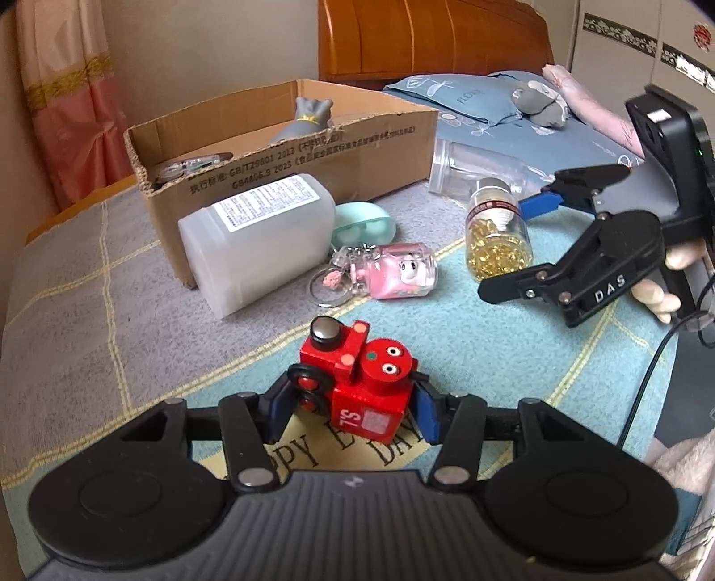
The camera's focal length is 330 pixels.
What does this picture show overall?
A black gripper is at a small red toy on a cloth-covered surface, with a cardboard box, containers and a second black gripper nearby and a bed behind.
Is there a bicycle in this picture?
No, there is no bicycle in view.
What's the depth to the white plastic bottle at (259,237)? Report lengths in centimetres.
16.3
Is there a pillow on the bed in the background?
Yes, a blue one.
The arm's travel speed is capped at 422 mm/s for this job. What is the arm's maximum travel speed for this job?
The arm's travel speed is capped at 422 mm/s.
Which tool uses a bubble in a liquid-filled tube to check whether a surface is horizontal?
A spirit level uses a bubble to show whether a surface is horizontal.
